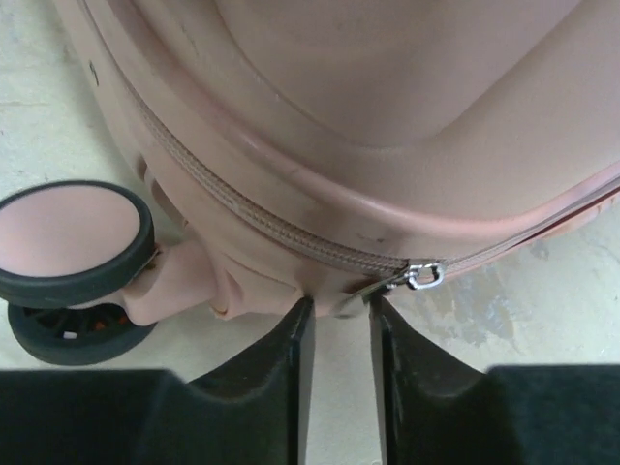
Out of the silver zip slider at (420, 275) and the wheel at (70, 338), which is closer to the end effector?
silver zip slider

